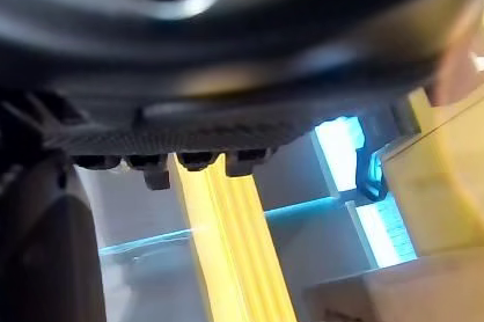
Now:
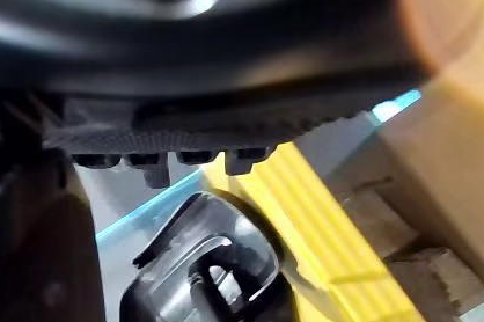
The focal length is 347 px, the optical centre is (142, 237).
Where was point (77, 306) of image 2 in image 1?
on the gripper
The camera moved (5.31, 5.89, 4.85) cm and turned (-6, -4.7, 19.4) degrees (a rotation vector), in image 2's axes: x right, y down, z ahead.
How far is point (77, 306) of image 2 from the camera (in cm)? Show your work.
Match in image 1: it moves with the camera, so can't triangulate
Estimated depth ≈ 6.5 cm
